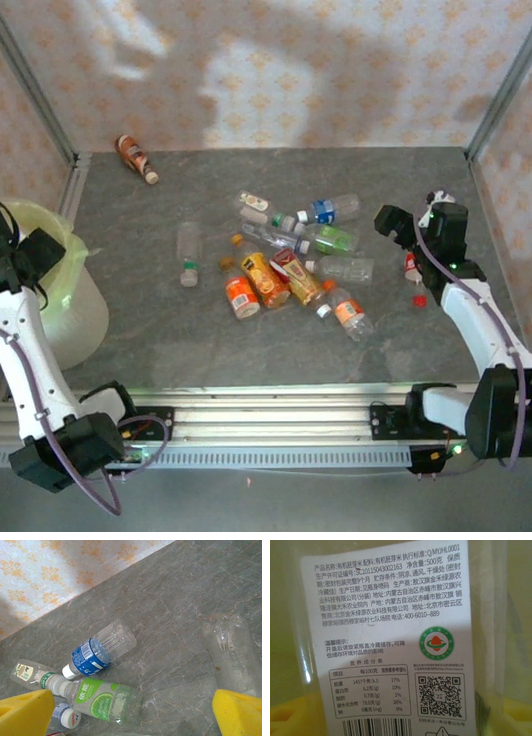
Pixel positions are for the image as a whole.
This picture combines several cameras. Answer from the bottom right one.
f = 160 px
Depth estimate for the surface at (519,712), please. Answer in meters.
0.063 meters.
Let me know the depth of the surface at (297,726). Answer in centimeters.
Roughly 6.0 centimeters from the viewpoint.
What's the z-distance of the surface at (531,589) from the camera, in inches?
The camera is 4.3 inches from the surface at (531,589).
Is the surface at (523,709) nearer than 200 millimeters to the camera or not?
Yes.
